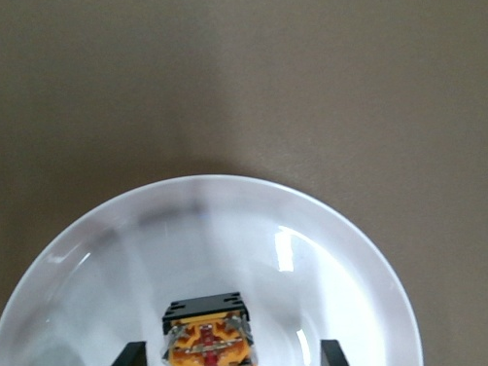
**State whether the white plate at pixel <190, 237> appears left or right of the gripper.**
left

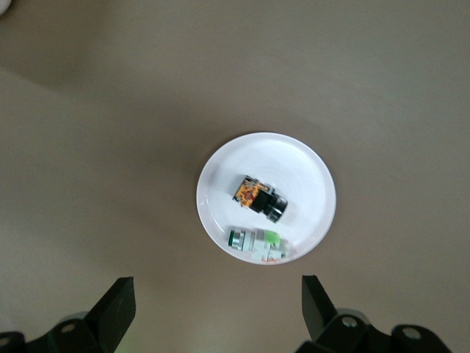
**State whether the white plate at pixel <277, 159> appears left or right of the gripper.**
right

